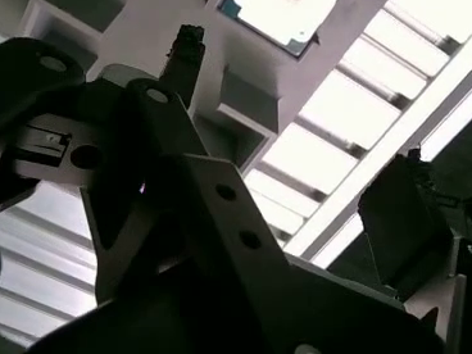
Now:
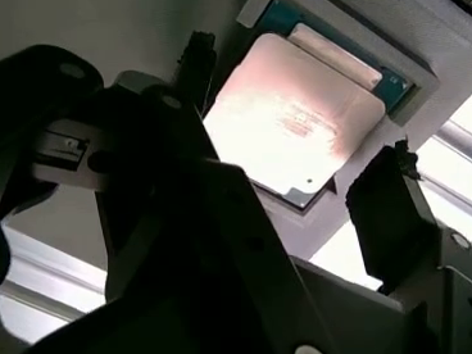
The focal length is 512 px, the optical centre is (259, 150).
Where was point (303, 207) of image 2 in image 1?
[298, 55]
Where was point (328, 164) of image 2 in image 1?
[313, 20]
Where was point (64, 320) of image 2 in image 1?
hidden
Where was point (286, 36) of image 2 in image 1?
out of view
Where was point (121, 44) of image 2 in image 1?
out of view
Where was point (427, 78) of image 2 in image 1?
out of view
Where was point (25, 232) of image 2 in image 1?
hidden
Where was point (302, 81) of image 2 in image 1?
out of view
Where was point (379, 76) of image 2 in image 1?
out of view
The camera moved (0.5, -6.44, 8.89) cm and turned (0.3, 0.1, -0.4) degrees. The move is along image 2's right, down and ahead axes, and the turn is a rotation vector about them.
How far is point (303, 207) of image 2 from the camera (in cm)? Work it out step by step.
In image 1: (298, 55)
Lens distortion: small
Without the rotation = (298, 55) rotated by (-0.3, -0.1, 0.4) degrees = (298, 58)
Shift in y = 58 - 207 = -149 px
Pixels from centre = 58 - 150 = -92 px
Depth = (focal length * move down - pixels from centre * move ahead) / shift = (512 * (-6.44) - (-92) * 8.89) / (-149) = (-3297.28 - (-817.88)) / (-149) = -2479.4 / (-149) = 16.6 cm
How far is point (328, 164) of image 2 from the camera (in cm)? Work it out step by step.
In image 1: (313, 20)
Lens distortion: small
Without the rotation = (313, 20) rotated by (-0.3, -0.1, 0.4) degrees = (313, 23)
Shift in y = 23 - 164 = -141 px
Pixels from centre = 23 - 150 = -127 px
Depth = (focal length * move down - pixels from centre * move ahead) / shift = (512 * (-6.44) - (-127) * 8.89) / (-141) = (-3297.28 - (-1129.03)) / (-141) = -2168.25 / (-141) = 15.4 cm
